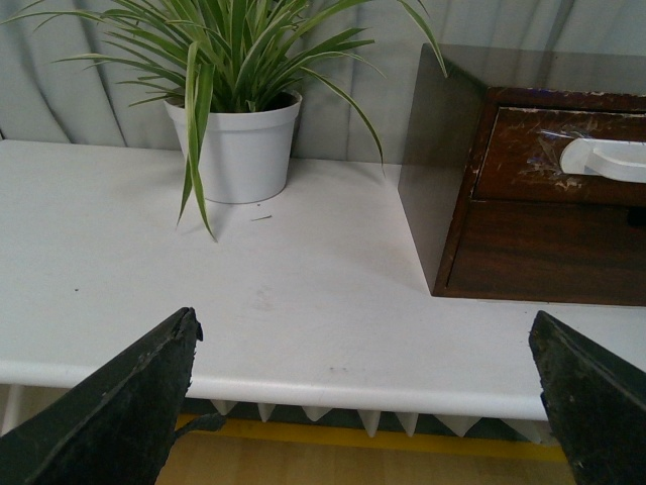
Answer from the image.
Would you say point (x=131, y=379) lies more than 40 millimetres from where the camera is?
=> Yes.
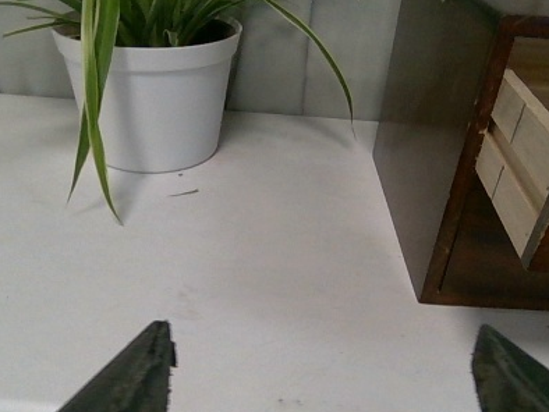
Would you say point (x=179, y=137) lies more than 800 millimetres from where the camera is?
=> No.
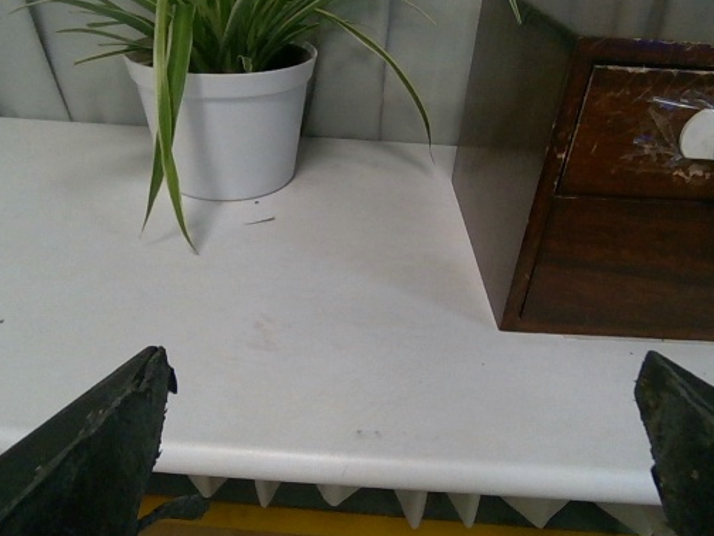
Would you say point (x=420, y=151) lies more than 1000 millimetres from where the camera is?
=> No.
